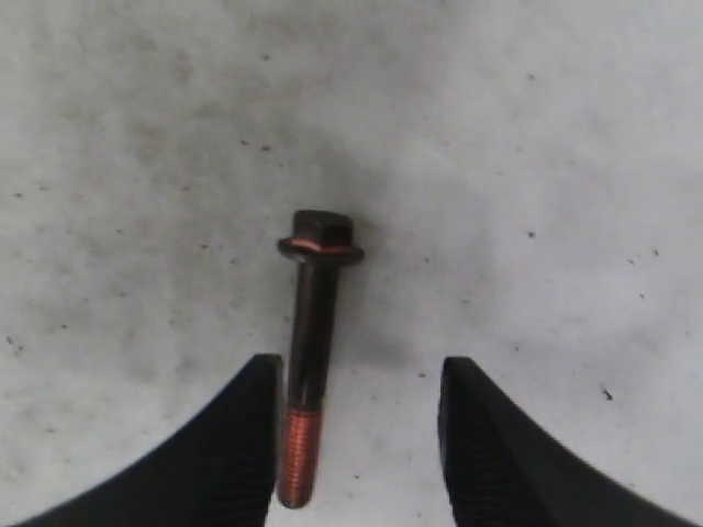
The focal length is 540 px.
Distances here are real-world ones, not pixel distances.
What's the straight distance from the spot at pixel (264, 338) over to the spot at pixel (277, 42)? 7.3 cm
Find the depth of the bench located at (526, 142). 13.5 cm
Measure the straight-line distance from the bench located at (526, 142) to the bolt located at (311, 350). 7.4 cm
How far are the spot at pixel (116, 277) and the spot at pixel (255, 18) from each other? 7.2 cm
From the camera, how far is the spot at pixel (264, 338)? 14.0 cm
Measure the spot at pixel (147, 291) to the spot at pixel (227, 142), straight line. 4.3 cm
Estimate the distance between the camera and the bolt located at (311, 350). 12.9 cm
